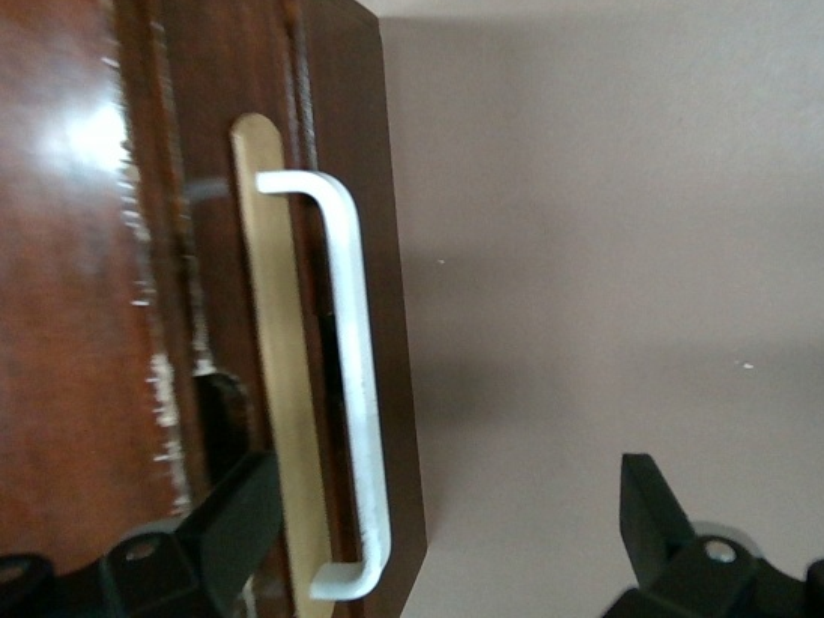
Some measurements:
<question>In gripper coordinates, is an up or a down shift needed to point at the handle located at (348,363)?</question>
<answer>up</answer>
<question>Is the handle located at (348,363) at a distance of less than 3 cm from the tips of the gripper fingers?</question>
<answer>no</answer>
